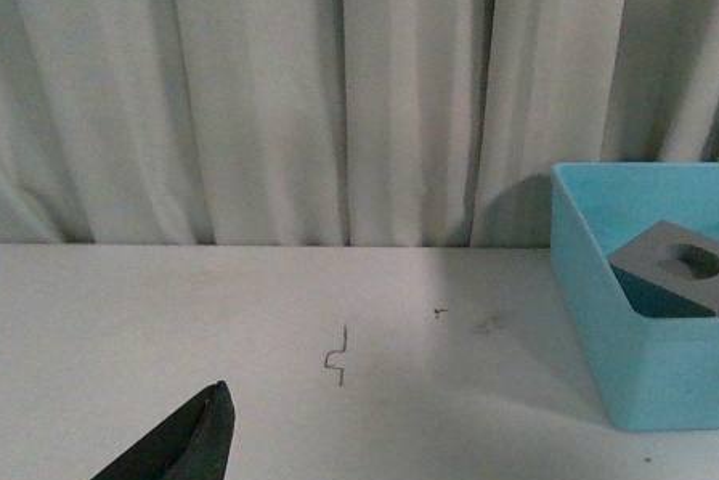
<question>Give the along-axis distance from the fingertip plane to the cube at 676,272. [millimeters]</question>
<answer>321 mm.</answer>
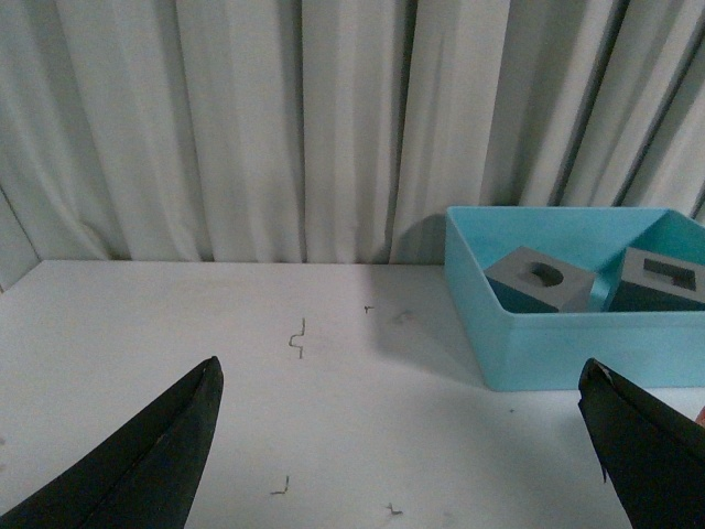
<question>Give the along-axis distance from the fingertip plane to the blue box at 524,352. [millimeters]</question>
<answer>234 mm.</answer>
